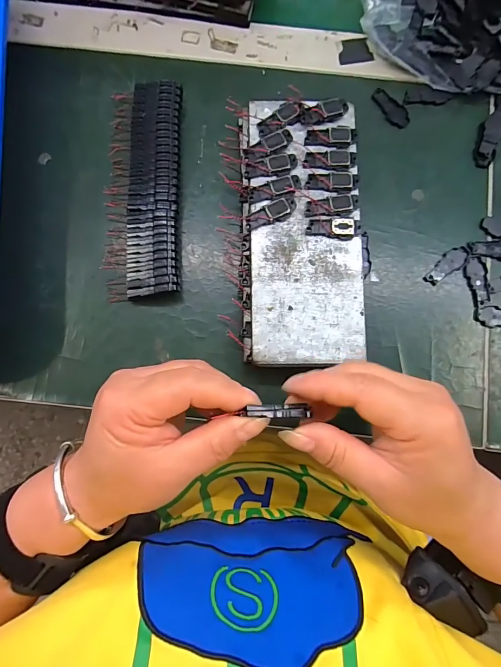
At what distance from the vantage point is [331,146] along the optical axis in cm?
27.1

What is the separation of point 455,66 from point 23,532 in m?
0.454

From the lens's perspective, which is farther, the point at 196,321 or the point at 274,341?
the point at 196,321

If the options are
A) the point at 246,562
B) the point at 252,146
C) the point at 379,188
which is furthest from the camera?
the point at 379,188

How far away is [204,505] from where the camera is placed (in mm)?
291

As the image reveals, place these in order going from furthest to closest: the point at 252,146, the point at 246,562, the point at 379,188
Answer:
the point at 379,188, the point at 252,146, the point at 246,562

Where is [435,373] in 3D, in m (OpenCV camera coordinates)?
(0.140, 0.031, 0.278)

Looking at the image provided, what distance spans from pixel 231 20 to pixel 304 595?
428 mm

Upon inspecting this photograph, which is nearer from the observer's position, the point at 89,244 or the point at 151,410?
the point at 151,410

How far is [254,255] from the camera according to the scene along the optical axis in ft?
0.854

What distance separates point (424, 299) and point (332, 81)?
0.201 metres

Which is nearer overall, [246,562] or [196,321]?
[246,562]

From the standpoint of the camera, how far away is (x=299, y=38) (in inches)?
12.31

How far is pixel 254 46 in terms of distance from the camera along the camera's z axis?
1.022 ft

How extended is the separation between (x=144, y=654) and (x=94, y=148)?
13.34 inches

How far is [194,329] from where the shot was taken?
11.02 inches

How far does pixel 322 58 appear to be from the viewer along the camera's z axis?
312 mm

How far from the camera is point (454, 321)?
284 millimetres

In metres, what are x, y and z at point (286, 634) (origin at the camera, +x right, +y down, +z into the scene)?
(0.019, 0.158, 0.192)

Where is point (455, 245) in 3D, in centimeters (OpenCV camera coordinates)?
(16.3, -7.0, 29.1)

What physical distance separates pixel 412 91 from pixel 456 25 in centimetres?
6.8

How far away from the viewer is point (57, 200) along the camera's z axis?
0.293 metres

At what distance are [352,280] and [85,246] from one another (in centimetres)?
20.4
